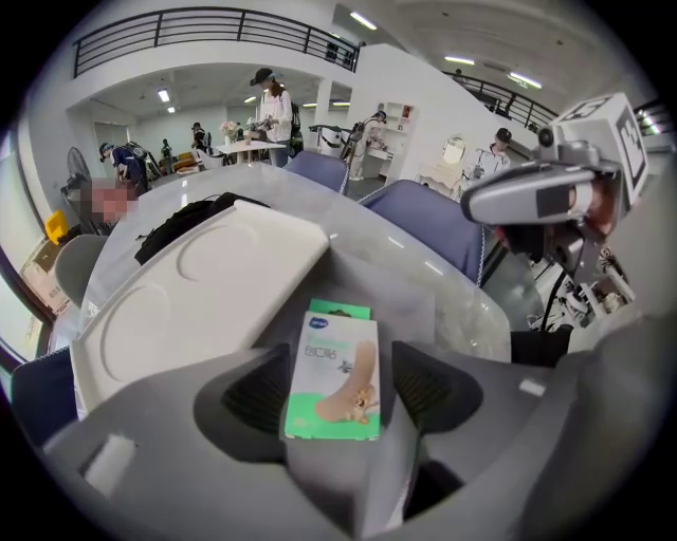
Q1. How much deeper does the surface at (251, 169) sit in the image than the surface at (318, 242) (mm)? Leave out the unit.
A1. 416

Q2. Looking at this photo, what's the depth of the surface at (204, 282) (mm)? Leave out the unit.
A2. 103

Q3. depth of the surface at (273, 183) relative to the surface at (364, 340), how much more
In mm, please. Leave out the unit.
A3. 321

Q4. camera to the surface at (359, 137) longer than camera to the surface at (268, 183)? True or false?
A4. True

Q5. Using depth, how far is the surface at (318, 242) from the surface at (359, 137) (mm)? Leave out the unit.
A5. 3599

